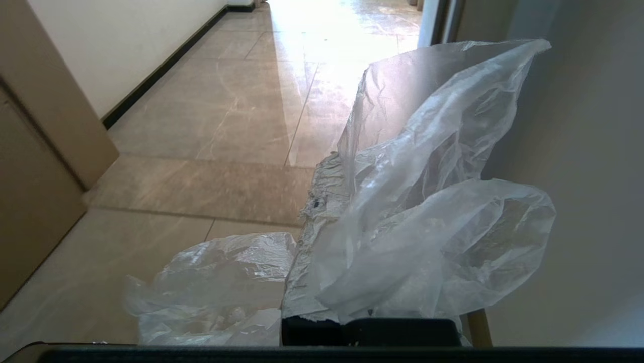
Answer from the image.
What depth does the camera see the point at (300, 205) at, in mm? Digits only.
985
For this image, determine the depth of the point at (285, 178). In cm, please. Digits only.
107.2
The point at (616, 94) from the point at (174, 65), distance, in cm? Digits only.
182.5
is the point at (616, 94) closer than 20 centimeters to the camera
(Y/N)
N.
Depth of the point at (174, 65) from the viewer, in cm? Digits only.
171.6
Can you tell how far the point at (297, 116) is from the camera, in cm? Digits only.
133.5
